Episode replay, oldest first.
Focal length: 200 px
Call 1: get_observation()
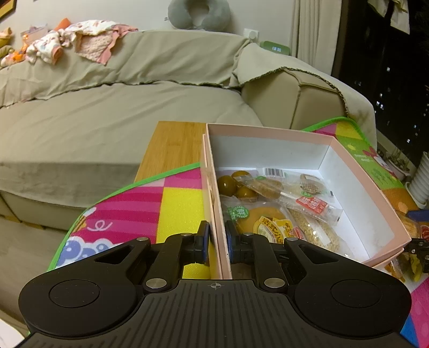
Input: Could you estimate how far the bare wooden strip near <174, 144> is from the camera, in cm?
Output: The estimated depth of the bare wooden strip near <174, 144> from the camera is 34.6 cm.
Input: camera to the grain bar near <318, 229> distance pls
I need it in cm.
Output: The camera depth at the grain bar near <318, 229> is 18.8 cm.
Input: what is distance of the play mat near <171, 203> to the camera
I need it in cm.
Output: Seen from the camera, the play mat near <171, 203> lies at a depth of 22.9 cm.
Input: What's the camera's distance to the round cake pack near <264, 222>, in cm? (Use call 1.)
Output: Seen from the camera, the round cake pack near <264, 222> lies at a depth of 18.0 cm.
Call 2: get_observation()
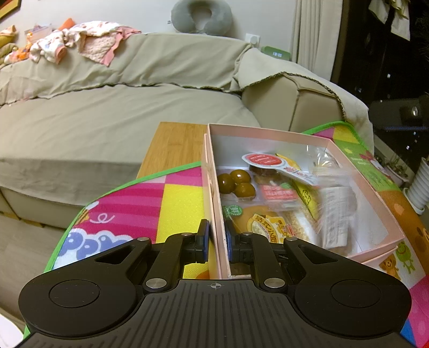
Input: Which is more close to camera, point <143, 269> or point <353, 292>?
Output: Comparing how far point <143, 269> and point <353, 292> are from the camera, the nearer is point <353, 292>.
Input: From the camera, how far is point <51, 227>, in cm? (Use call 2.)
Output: The distance from the camera to point <51, 227> comes out to 64.7 cm.
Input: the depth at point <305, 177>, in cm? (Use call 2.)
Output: Along the camera's viewing axis, point <305, 177> is 21.8 cm out.
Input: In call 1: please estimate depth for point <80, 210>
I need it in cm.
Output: The z-distance from the camera to point <80, 210> is 53.9 cm.
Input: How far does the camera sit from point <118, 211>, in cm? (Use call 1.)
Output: The distance between the lens and point <118, 211> is 20.7 cm.
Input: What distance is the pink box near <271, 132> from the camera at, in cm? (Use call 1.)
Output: Relative to the camera, the pink box near <271, 132> sits at a depth of 26.1 cm.
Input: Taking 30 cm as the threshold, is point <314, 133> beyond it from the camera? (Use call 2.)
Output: yep
